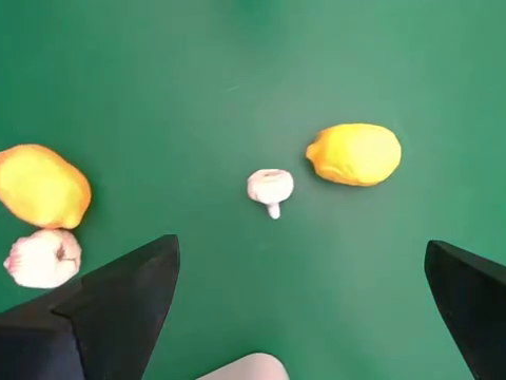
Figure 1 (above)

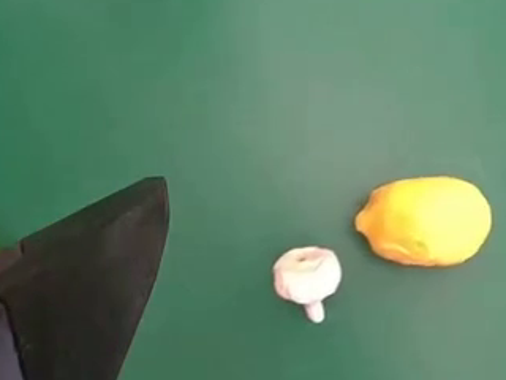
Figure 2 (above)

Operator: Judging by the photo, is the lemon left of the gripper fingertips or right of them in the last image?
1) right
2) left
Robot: 1
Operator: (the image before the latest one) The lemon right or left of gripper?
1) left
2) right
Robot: 2
